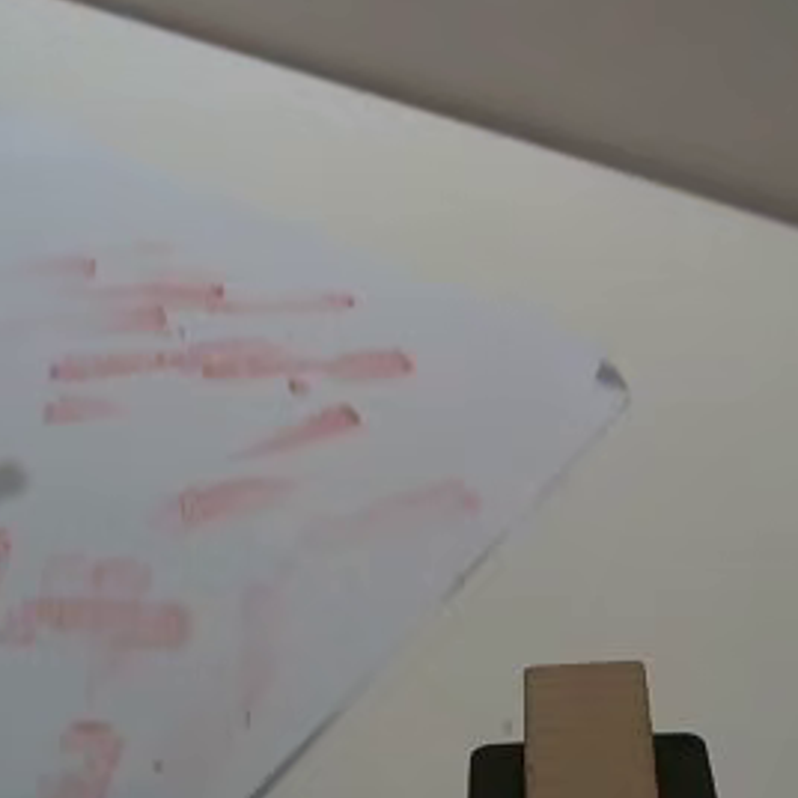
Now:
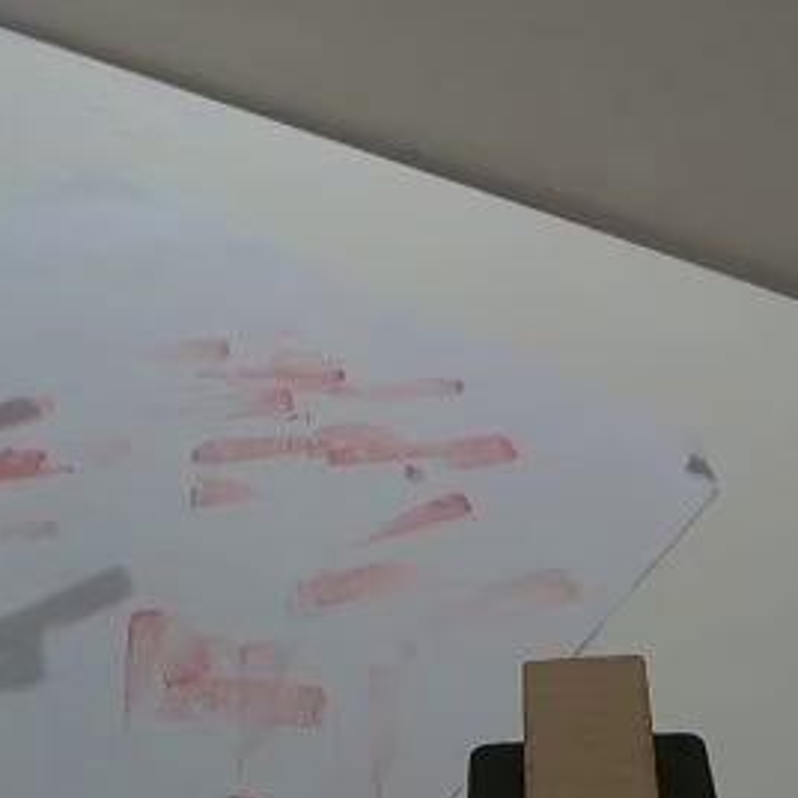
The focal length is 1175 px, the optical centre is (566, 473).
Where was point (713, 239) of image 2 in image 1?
[623, 161]
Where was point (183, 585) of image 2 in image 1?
[32, 503]
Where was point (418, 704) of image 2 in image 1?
[295, 622]
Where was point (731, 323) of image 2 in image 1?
[642, 241]
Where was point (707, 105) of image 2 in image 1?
[613, 13]
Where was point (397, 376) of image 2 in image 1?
[281, 292]
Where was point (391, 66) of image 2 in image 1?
out of view
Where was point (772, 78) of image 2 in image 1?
out of view
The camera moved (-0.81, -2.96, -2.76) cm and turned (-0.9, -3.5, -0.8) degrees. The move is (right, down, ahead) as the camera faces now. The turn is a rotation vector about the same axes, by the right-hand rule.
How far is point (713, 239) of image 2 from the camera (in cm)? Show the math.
Same point in image 1: (623, 161)
Lens distortion: small
With the camera's turn undone = (623, 161) rotated by (0.9, 3.5, 0.8) degrees = (700, 141)
Shift in y = 141 - 239 = -98 px
Pixels from centre = 141 - 473 = -332 px
Depth = (focal length * move down - pixels from centre * move ahead) / shift = (1175 * (-2.96) - (-332) * (-2.76)) / (-98) = (-3478 - 916.32) / (-98) = -4394.32 / (-98) = 44.8 cm
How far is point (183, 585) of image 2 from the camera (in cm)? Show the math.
Same point in image 1: (32, 503)
Lens distortion: small
With the camera's turn undone = (32, 503) rotated by (0.9, 3.5, 0.8) degrees = (116, 477)
Shift in y = 477 - 585 = -108 px
Pixels from centre = 477 - 473 = 4 px
Depth = (focal length * move down - pixels from centre * move ahead) / shift = (1175 * (-2.96) - 4 * (-2.76)) / (-108) = (-3478 - (-11.04)) / (-108) = -3466.96 / (-108) = 32.1 cm
